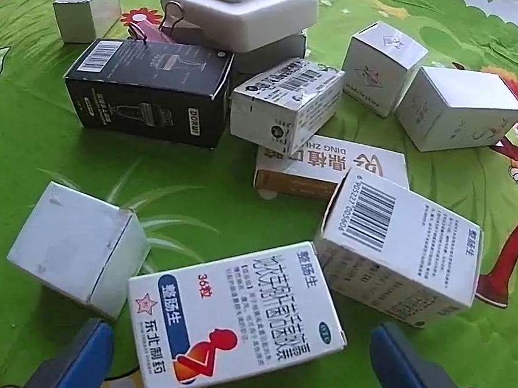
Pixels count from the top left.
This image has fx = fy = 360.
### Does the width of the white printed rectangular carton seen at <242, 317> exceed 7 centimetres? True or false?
False.

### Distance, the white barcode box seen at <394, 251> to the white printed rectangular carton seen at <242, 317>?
Approx. 6.1 centimetres.

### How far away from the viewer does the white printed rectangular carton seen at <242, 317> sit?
Approx. 11.2 centimetres.

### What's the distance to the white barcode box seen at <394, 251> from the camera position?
Approx. 12.5 centimetres.

